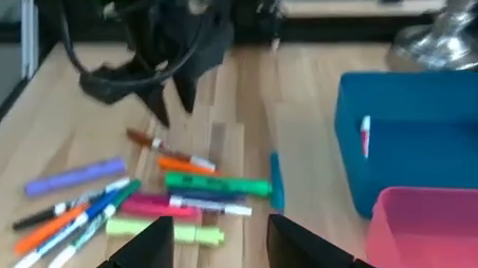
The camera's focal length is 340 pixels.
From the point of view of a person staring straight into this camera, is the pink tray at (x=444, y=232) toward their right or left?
Left.
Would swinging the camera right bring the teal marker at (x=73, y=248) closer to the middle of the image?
No.
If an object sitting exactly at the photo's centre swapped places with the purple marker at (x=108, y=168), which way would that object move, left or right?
Left.
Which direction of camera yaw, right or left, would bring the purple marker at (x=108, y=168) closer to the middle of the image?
Left.
